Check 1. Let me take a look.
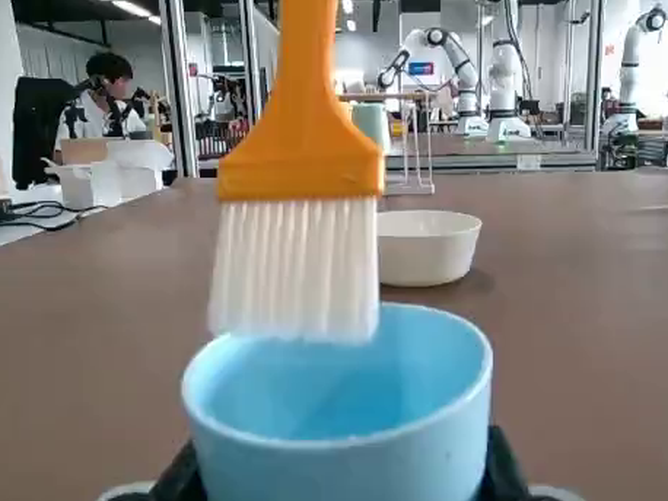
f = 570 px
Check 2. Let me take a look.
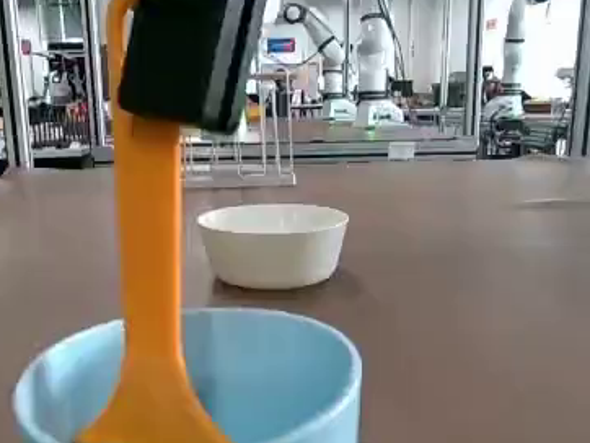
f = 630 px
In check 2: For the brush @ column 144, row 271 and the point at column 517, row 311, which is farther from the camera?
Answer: the point at column 517, row 311
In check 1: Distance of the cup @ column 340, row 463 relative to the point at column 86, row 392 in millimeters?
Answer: 255 millimeters
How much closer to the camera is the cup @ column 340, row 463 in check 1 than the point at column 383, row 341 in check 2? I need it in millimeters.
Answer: 269 millimeters
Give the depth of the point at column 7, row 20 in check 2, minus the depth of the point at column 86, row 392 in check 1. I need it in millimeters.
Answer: 892 millimeters
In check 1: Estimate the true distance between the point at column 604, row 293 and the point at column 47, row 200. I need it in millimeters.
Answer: 1038 millimeters
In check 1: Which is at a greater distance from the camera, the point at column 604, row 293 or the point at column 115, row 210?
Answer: the point at column 115, row 210
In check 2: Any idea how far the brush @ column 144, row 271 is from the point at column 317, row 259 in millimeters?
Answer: 355 millimeters
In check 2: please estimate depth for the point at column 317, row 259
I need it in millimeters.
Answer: 473 millimeters
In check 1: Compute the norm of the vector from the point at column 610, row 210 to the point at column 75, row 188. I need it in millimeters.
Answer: 904 millimeters
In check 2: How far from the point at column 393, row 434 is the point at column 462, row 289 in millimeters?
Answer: 221 millimeters
